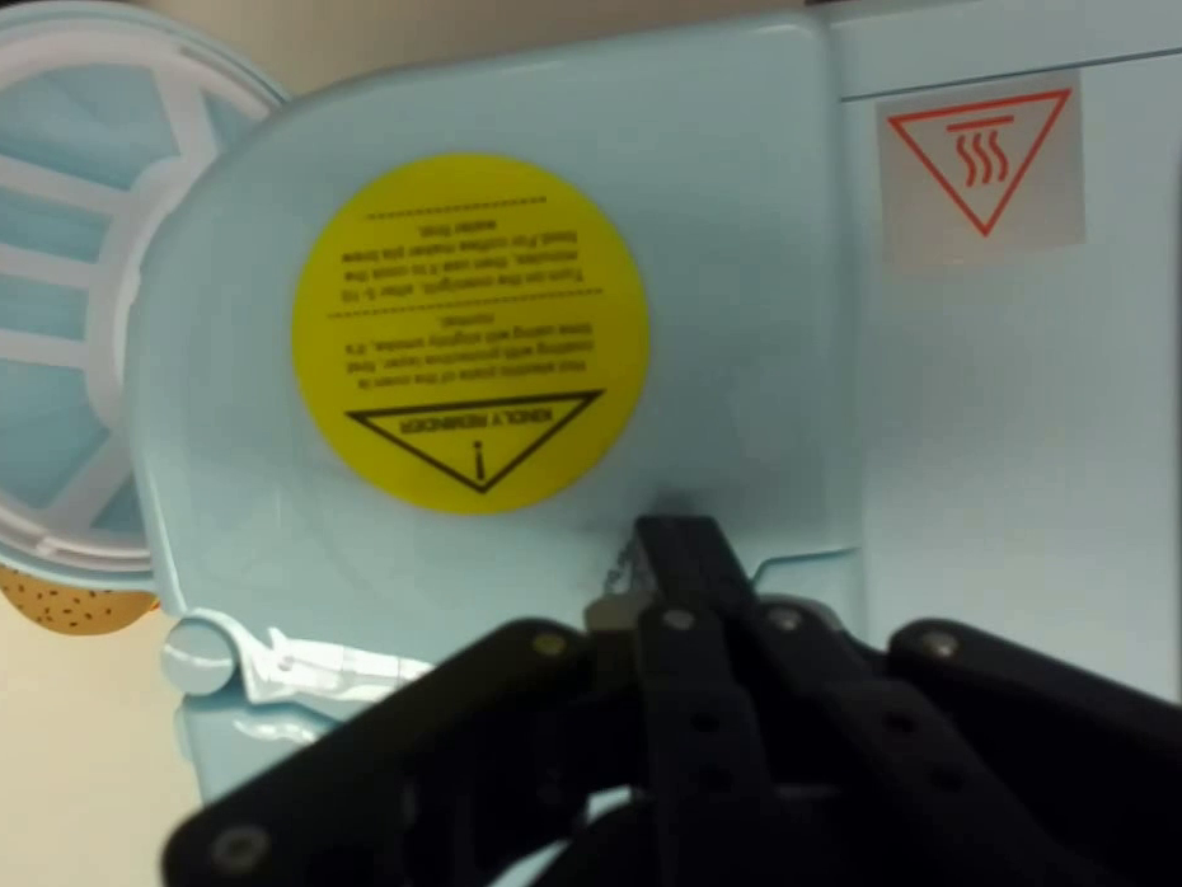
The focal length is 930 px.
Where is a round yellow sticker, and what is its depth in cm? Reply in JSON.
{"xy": [470, 333], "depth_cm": 16.7}
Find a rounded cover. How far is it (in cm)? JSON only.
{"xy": [725, 317], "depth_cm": 16.6}
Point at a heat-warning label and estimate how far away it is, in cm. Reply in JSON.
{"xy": [981, 172], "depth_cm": 16.6}
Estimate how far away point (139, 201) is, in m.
0.221
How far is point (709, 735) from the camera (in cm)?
9.6
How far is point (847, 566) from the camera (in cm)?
17.4
